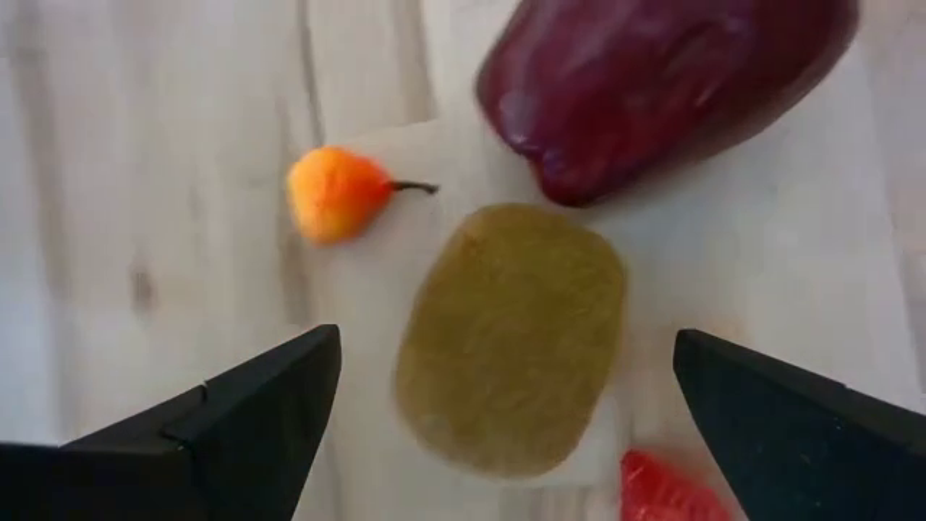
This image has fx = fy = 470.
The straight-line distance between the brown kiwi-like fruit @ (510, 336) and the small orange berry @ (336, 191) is 72 mm.
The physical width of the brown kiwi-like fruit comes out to 54 mm.
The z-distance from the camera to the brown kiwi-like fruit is 112 mm.
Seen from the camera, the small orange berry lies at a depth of 144 mm.
